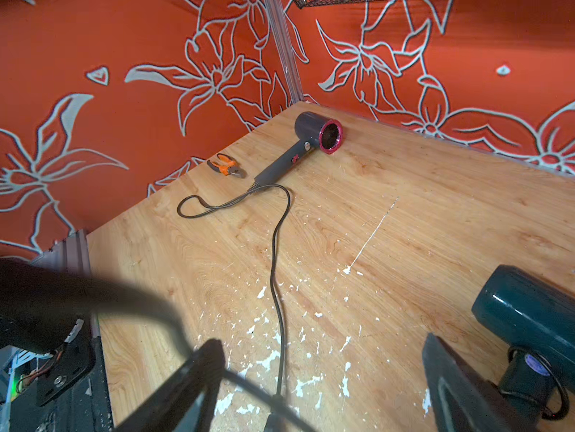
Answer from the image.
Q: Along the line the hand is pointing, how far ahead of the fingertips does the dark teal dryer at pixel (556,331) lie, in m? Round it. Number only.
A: 0.09
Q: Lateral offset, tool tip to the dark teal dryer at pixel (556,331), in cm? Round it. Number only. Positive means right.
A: 21
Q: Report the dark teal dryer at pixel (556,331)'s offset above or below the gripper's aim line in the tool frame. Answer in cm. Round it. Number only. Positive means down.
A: 10
